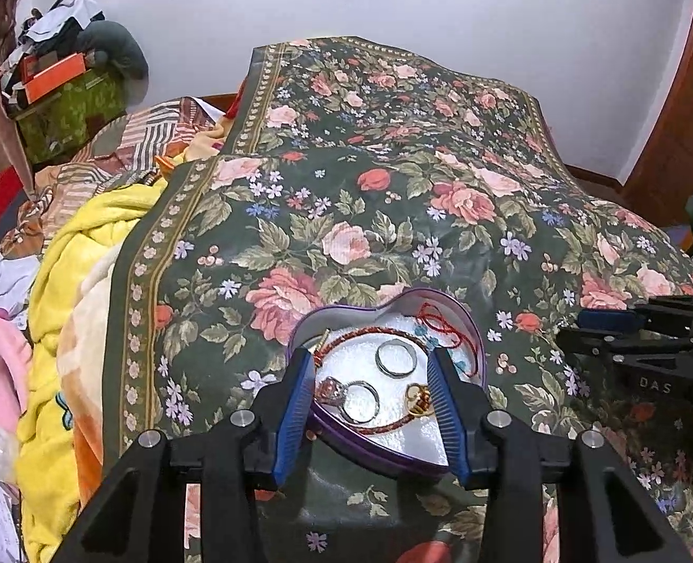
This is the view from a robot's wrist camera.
Q: Using depth, how far is the purple heart-shaped tin at (398,462) from the point at (583,492) (meters)? Round it.
A: 0.09
Q: So how far away from us is the point at (302,112) in this picture (meters)? Round it.
A: 0.48
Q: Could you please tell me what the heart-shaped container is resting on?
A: It is resting on a dark green cover with a floral pattern.
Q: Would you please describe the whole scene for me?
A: A heart-shaped container holding rings and other jewellery sits on a dark floral cover, with black gripper fingers on either side of it. Yellow and patterned fabrics are piled along the left, and another black gripper reaches in from the right. A pale wall and part of a brown wooden surface are visible in the background.
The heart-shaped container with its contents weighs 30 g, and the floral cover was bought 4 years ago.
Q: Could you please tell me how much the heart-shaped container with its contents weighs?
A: It weighs 30 g.
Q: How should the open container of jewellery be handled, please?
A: Please grip it gently by its sides and keep it level so that the rings and other pieces don't spill out.
Q: the depth at the point at (265,255) (meters)? Round it.
A: 0.22
Q: Checking: how far is the purple heart-shaped tin at (398,462) from my camera right now (meters)? Round it.
A: 0.12
